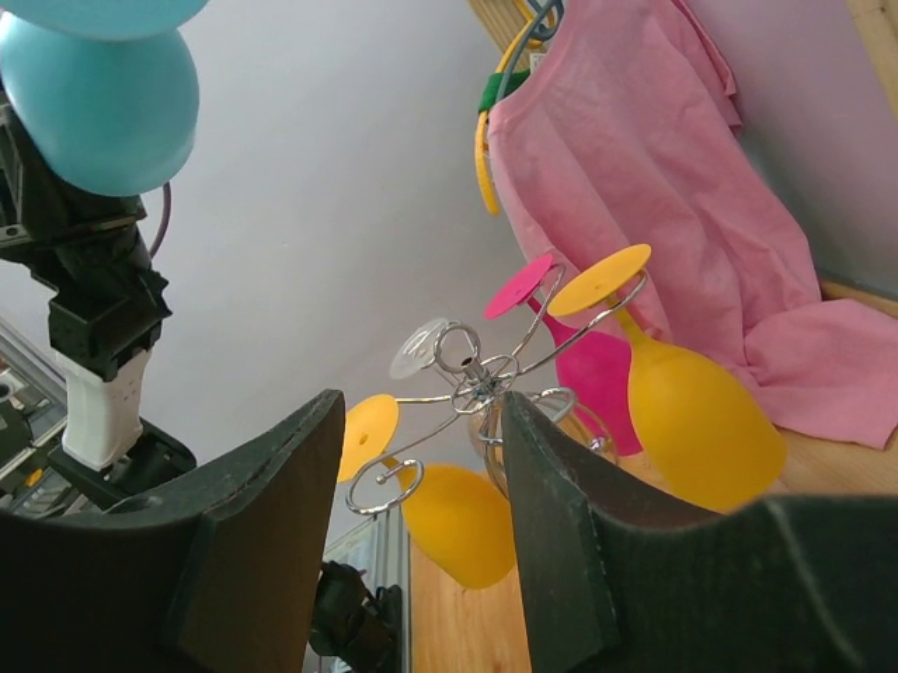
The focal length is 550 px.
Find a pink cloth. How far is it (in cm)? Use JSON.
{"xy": [615, 153], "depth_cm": 59.4}
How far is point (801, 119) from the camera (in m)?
0.601
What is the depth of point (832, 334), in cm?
58.1
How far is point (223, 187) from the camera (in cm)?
78.7
